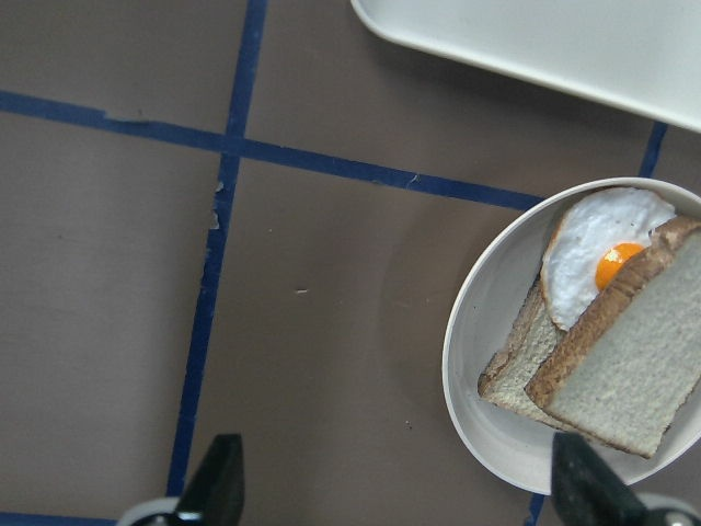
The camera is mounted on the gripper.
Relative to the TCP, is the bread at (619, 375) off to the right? Yes
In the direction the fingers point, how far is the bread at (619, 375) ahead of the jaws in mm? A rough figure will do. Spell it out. One hundred seventeen millimetres
